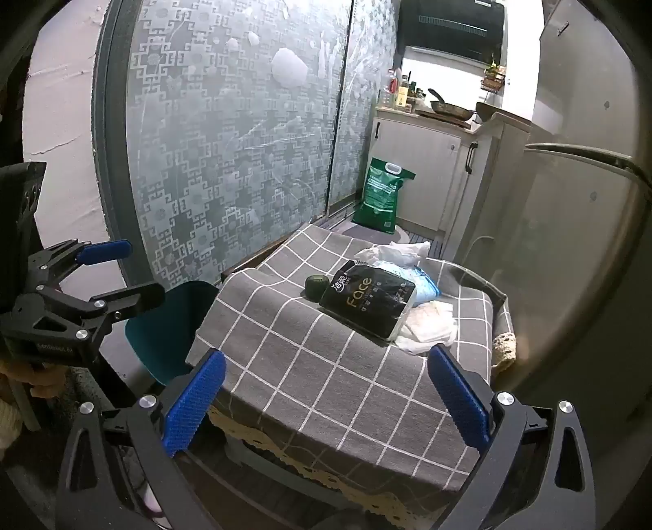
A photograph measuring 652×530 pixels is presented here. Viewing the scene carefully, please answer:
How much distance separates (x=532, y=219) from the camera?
26.2 cm

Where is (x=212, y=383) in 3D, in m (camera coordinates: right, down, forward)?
(-0.046, 0.045, 0.089)

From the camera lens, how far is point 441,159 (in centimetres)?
119.4

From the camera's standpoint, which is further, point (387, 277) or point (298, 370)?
point (387, 277)

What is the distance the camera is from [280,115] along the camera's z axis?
660mm

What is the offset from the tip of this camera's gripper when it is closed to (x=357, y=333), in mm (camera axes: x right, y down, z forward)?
(26, 12, 73)

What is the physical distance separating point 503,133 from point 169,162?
2.439 ft

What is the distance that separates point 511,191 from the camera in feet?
1.353

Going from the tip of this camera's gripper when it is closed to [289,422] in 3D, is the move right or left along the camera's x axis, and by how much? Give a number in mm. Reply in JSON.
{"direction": "left", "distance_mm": 28}

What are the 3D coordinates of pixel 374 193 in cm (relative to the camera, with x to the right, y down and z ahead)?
(28.5, -47.3, 138.3)

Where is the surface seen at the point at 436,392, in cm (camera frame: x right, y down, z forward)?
(8.6, 9.1, 16.4)

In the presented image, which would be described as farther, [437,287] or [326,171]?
[326,171]

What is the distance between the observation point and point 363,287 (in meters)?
0.215

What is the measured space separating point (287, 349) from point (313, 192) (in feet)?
3.101

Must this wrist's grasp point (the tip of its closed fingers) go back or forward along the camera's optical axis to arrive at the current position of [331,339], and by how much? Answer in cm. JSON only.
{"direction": "forward", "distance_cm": 6.9}

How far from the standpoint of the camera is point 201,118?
1.444 feet

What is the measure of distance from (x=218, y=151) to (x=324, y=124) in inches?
21.34

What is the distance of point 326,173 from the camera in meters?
1.072

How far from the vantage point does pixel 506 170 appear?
422 mm

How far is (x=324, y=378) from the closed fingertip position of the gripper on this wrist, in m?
0.071

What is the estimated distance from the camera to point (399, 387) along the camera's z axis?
17.2 cm

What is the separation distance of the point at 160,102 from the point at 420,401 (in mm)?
623

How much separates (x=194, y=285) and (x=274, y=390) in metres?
0.404

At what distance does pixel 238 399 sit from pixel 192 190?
51.7 centimetres

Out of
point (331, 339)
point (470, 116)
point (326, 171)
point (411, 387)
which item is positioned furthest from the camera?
point (470, 116)

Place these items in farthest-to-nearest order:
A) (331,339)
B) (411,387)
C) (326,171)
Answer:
(326,171), (331,339), (411,387)

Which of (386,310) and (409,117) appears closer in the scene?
(386,310)
